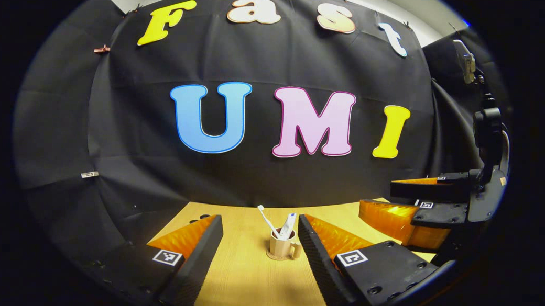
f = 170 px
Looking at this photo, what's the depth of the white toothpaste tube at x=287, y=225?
approximately 479mm
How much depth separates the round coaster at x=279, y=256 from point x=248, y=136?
approximately 184mm
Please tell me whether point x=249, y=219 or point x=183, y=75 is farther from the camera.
point x=249, y=219
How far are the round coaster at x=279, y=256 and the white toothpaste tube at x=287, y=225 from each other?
approximately 145mm
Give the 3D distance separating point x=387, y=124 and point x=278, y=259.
approximately 803mm
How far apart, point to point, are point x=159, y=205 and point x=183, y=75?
approximately 717mm
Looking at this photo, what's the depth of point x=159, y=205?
approximately 671mm
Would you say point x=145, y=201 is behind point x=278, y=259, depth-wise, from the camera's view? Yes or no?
yes
